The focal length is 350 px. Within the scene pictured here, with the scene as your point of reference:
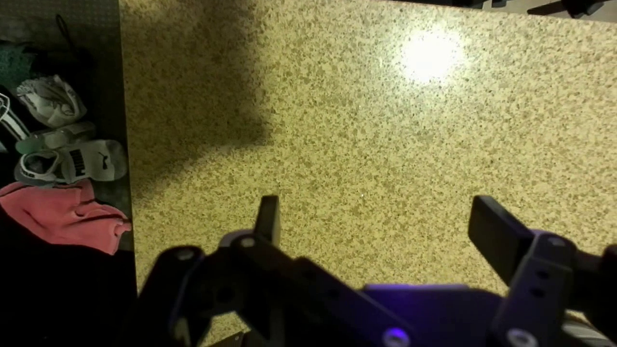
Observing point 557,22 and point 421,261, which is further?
point 421,261

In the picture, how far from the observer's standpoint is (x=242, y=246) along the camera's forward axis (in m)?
0.112

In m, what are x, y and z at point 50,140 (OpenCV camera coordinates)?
(-0.446, -0.059, 0.607)

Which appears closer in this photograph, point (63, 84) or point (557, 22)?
point (557, 22)

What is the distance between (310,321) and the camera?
3.21 inches

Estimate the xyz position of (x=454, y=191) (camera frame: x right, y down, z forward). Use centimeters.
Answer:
(20.9, 2.5, 51.3)

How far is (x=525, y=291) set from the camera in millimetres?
86

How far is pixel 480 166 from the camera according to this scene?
50.1 centimetres

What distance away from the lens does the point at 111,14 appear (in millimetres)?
625

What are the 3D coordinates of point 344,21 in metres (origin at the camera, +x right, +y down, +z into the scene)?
(0.043, -0.192, 0.446)

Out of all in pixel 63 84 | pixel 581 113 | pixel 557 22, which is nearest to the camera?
pixel 557 22

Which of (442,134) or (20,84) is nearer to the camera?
(442,134)

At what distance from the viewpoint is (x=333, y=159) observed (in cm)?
50.0

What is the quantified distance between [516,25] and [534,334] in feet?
1.592

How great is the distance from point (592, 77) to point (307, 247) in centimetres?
45.1

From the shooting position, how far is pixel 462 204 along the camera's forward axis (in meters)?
0.519

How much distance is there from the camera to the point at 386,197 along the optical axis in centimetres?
51.7

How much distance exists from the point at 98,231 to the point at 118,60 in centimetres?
33.4

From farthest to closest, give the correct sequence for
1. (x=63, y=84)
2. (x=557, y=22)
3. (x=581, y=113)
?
(x=63, y=84) > (x=581, y=113) > (x=557, y=22)

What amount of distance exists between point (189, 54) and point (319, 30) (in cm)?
17.1

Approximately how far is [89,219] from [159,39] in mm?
442

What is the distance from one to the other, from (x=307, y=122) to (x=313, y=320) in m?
0.418

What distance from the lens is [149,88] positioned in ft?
1.554
